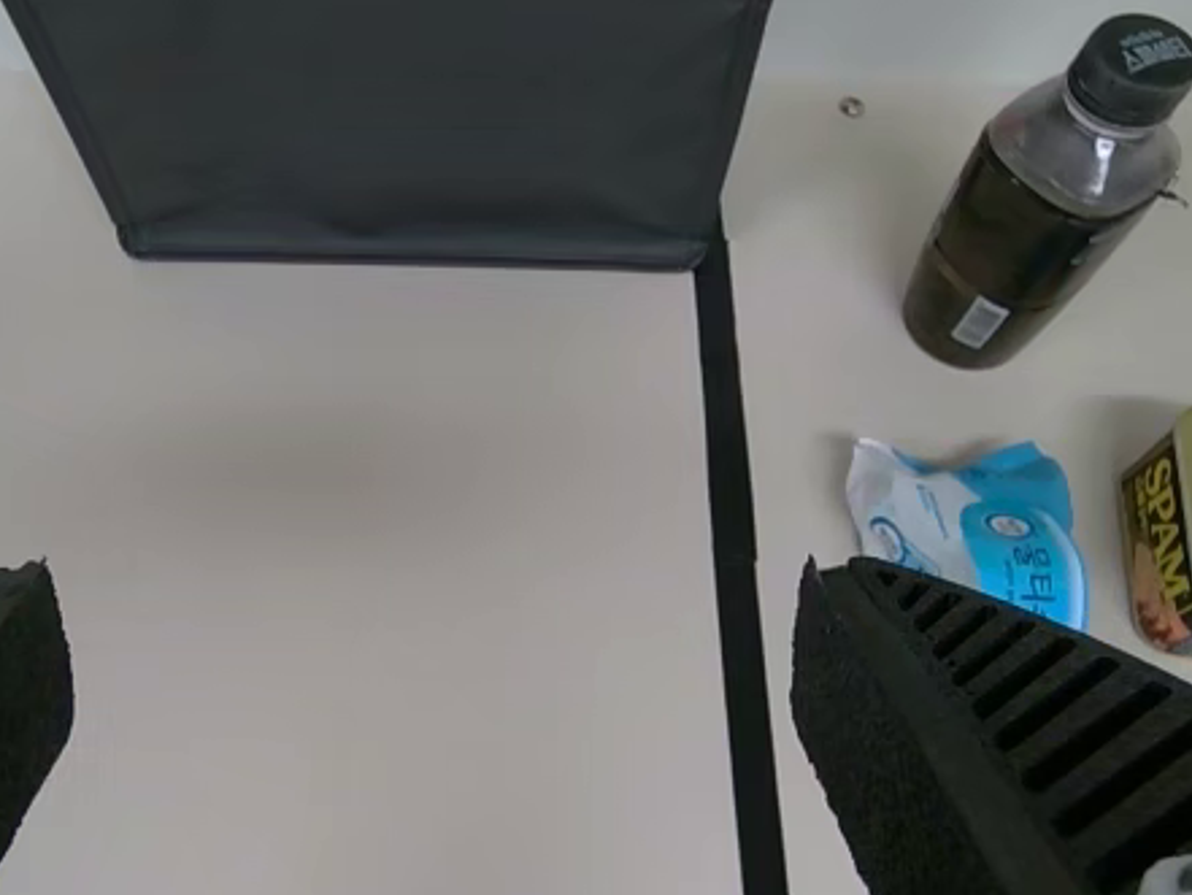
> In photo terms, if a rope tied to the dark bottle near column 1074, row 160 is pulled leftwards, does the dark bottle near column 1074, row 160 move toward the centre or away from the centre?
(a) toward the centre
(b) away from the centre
(a) toward the centre
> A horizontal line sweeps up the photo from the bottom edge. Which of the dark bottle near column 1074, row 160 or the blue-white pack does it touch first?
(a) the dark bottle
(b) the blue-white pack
(b) the blue-white pack
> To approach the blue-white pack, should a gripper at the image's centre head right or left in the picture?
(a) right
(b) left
(a) right
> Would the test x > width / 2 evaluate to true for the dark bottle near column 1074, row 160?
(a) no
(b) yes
(b) yes
